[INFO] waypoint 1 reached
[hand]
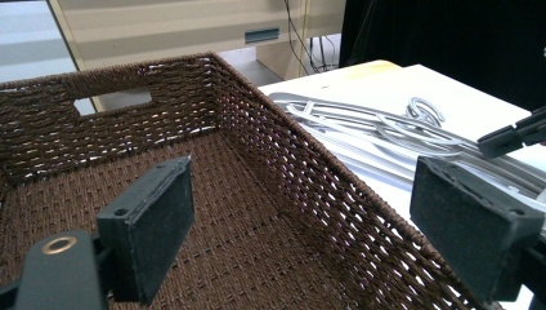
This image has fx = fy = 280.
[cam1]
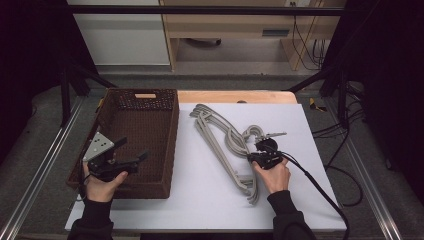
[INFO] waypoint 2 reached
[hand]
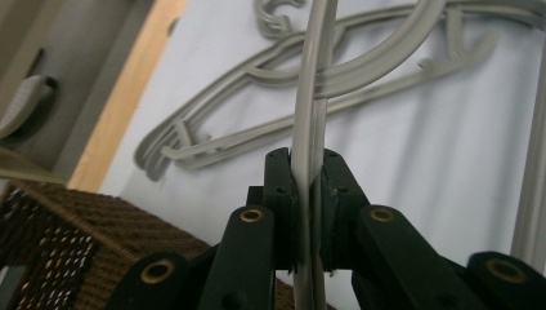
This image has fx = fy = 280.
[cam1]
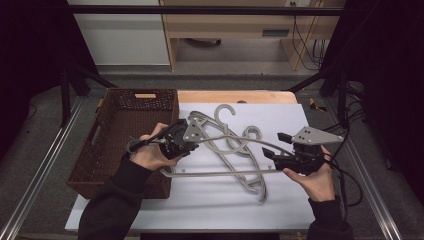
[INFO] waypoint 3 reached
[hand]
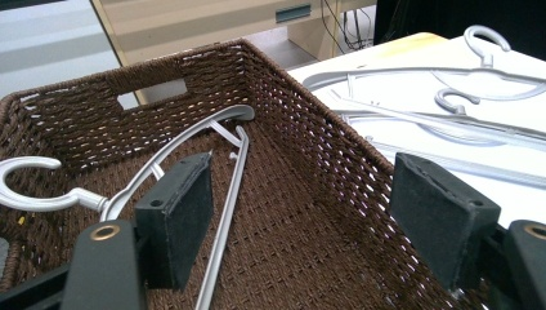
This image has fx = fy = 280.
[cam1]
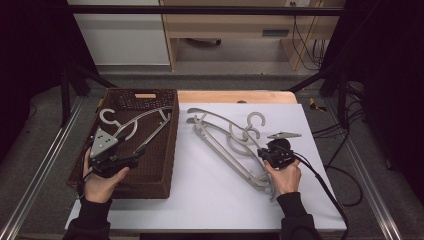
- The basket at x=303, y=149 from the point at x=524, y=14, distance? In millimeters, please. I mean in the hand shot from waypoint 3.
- About 1163 millimeters, straight-line.
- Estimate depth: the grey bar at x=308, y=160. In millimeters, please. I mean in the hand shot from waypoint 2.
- Its depth is about 91 millimeters.
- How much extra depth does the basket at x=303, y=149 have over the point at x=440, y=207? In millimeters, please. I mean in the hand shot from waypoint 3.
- About 212 millimeters.
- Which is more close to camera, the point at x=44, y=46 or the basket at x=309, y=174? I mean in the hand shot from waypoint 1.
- It's the basket at x=309, y=174.
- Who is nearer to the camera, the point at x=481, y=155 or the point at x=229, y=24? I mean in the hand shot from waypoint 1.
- The point at x=481, y=155 is nearer the lens.
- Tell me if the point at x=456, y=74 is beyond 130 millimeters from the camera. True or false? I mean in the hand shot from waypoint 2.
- True
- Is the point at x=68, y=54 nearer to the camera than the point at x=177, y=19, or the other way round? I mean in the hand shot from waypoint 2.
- The point at x=177, y=19 is the nearer one.
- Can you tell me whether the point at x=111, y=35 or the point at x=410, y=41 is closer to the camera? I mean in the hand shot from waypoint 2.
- The closer one is the point at x=410, y=41.
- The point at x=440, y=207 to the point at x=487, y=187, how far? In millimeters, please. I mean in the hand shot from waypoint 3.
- Just about 295 millimeters.
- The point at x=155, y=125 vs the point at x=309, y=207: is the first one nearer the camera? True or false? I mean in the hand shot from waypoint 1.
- False
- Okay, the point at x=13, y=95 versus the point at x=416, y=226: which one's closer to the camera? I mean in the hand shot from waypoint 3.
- The point at x=416, y=226, I think.
